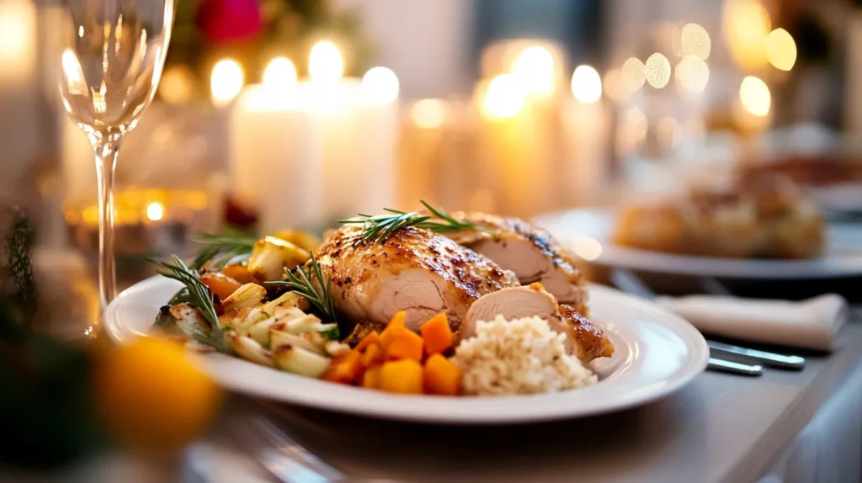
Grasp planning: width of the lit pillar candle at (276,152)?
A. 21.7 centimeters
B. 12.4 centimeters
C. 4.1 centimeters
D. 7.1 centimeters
D
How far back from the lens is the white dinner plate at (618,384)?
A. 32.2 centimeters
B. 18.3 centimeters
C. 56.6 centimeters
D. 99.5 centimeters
C
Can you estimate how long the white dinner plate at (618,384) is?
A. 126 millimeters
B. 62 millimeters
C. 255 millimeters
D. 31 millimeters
C
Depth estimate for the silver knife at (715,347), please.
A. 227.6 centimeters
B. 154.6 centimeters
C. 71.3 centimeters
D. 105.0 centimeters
C
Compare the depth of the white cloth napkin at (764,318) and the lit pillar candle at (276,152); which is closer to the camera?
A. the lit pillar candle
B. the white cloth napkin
B
